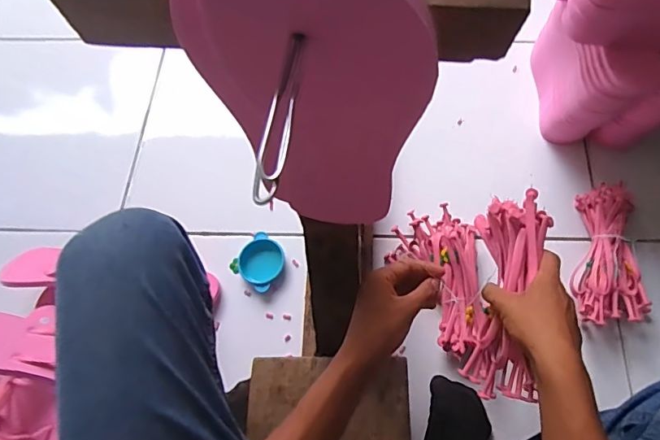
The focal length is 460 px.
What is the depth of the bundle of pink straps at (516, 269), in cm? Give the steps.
Opposite edges: (529, 188), (510, 398)
Actual size ≈ 23.9 cm
Size in the image = √((529 - 510)² + (398 - 188)²) = 211 px
Depth = focal length × actual size / size in the image = 460 × 23.9 / 211 = 52.1 cm
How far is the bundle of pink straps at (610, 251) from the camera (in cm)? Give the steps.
Opposite edges: (603, 183), (629, 321)
Actual size ≈ 21.6 cm
Size in the image = √((629 - 603)² + (321 - 183)²) = 140 px
Depth = focal length × actual size / size in the image = 460 × 21.6 / 140 = 71.0 cm
